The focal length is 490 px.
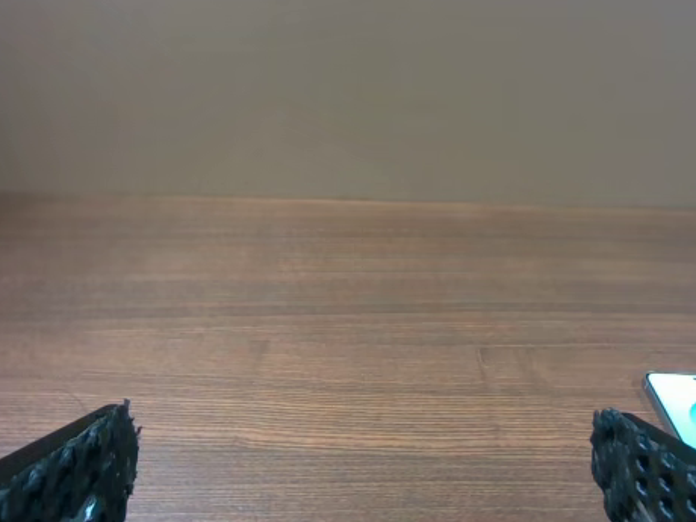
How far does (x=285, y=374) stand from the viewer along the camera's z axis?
357 mm

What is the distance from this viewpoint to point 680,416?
0.30 meters

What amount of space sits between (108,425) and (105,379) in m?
0.30

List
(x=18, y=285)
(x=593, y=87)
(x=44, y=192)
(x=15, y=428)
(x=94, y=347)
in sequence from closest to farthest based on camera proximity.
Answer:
(x=15, y=428) → (x=94, y=347) → (x=18, y=285) → (x=593, y=87) → (x=44, y=192)

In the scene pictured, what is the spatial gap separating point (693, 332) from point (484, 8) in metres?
0.38

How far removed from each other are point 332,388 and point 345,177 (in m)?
0.34

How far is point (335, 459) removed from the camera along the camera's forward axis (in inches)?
11.59

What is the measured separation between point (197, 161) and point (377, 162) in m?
0.23

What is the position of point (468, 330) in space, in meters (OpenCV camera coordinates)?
(0.099, 0.057, 0.398)

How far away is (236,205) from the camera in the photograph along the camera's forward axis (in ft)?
2.03

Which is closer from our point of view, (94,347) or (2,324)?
(94,347)

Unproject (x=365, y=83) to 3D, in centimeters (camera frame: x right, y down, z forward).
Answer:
(2.1, -20.3, 56.2)

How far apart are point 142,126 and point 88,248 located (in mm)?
172

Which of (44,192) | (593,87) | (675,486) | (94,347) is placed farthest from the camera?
(44,192)

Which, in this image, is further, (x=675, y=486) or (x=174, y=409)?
(x=174, y=409)

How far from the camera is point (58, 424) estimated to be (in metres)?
0.32

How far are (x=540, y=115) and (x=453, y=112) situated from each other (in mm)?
104

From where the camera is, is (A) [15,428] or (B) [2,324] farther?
(B) [2,324]

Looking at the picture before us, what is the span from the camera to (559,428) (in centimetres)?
30.9

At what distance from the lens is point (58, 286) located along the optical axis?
18.18 inches

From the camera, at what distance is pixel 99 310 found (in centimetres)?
42.8

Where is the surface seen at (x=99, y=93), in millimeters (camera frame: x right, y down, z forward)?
(-291, -197, 589)

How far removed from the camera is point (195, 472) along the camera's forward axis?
0.29m
